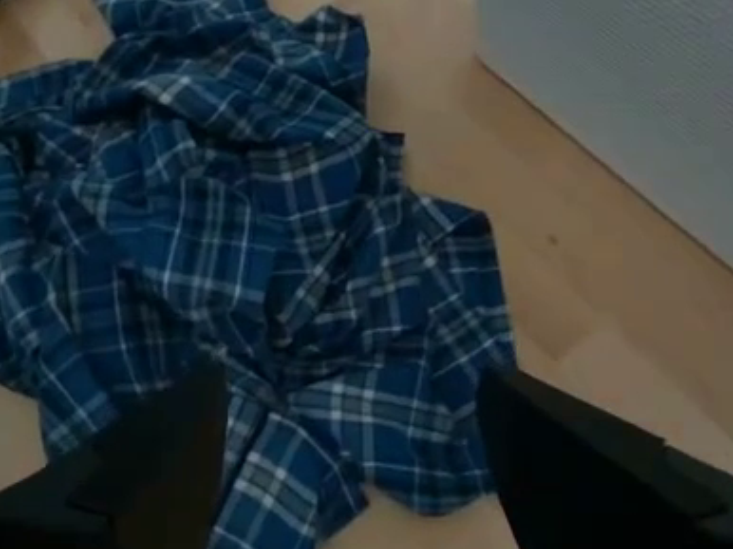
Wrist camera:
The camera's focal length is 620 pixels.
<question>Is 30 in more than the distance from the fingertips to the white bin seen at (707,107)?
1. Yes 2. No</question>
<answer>1. Yes</answer>
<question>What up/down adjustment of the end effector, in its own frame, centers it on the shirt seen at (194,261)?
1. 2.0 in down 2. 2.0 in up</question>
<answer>1. 2.0 in down</answer>
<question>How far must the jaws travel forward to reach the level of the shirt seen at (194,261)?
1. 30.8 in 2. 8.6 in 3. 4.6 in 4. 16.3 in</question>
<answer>2. 8.6 in</answer>
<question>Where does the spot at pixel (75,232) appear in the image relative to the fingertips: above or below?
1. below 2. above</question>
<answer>2. above</answer>
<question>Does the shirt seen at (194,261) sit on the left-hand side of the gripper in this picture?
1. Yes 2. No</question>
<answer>1. Yes</answer>
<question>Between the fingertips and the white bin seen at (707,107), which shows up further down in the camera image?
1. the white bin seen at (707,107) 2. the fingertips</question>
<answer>2. the fingertips</answer>
